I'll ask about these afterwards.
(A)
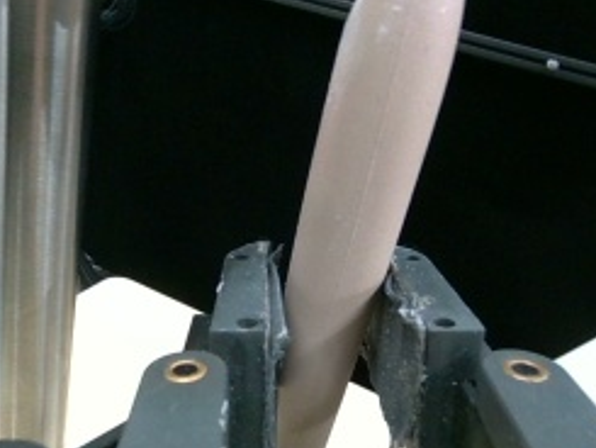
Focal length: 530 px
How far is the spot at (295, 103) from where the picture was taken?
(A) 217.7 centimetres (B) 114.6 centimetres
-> B
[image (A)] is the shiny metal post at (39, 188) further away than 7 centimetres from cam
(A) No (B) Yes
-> B
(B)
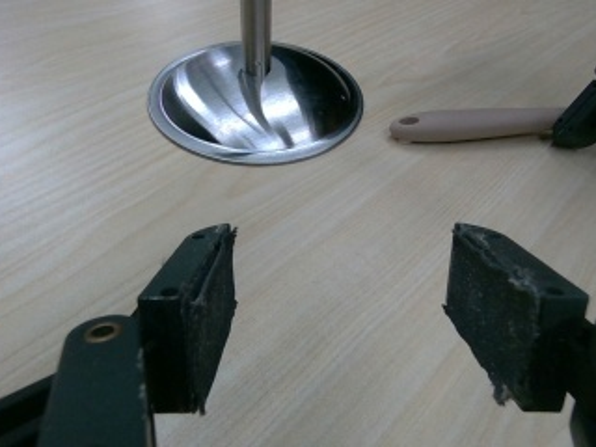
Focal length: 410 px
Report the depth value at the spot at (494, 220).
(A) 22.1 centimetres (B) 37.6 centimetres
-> A
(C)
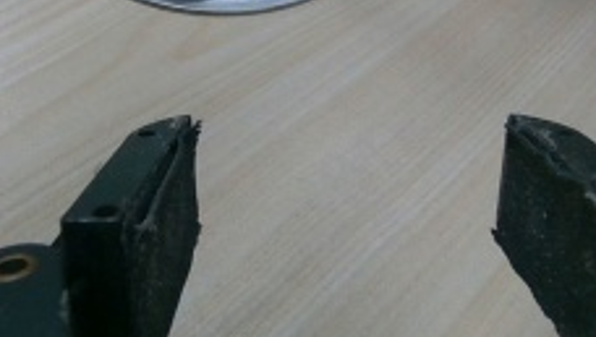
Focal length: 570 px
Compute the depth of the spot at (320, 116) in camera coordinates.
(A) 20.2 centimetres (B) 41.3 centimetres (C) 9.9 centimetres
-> A
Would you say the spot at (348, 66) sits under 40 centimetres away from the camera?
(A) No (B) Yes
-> B
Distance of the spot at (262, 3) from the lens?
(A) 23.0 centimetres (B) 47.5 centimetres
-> A
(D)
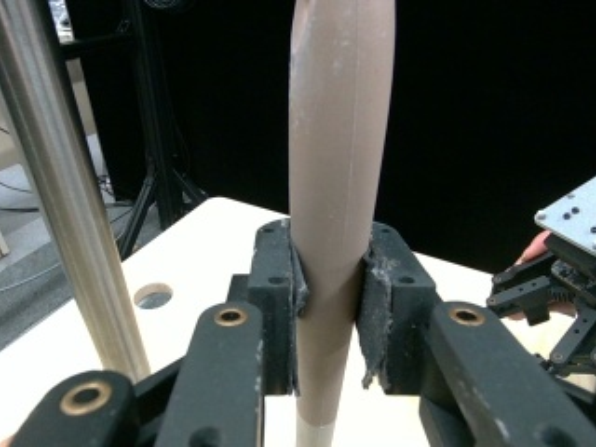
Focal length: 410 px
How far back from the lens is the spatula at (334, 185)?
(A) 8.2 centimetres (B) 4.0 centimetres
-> A
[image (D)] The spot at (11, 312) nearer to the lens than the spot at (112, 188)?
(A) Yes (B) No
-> A
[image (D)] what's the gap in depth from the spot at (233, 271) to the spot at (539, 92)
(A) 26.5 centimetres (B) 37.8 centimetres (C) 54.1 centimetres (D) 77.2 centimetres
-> B
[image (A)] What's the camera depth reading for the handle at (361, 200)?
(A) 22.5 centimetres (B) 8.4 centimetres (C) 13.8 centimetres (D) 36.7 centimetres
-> B
